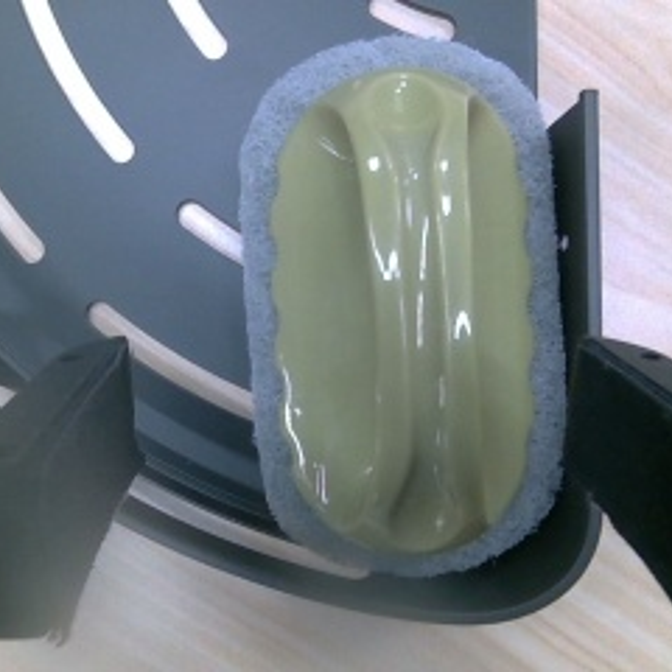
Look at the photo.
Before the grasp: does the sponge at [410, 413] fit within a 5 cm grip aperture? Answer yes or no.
No.
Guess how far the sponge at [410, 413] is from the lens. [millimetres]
136
